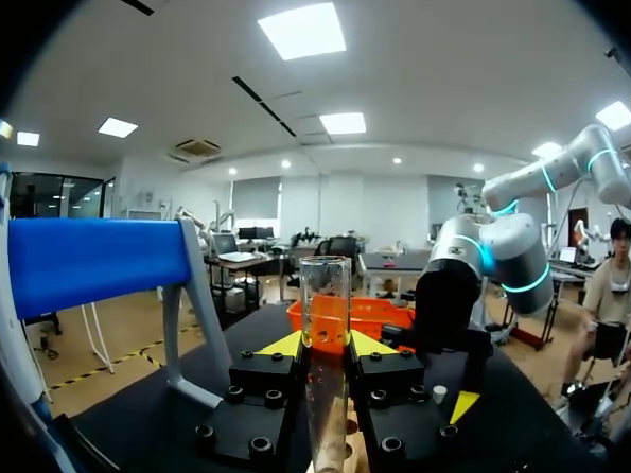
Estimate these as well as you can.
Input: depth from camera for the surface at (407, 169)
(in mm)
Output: It's 4618 mm away.
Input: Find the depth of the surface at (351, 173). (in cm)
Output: Estimated at 519.2 cm.
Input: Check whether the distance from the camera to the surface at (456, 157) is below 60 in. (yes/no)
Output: No.
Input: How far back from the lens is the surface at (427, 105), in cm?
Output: Roughly 219.5 cm from the viewpoint.
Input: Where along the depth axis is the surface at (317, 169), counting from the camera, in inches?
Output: The camera is 200.6 in from the surface at (317, 169).
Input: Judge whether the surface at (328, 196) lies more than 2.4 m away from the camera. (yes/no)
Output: Yes.
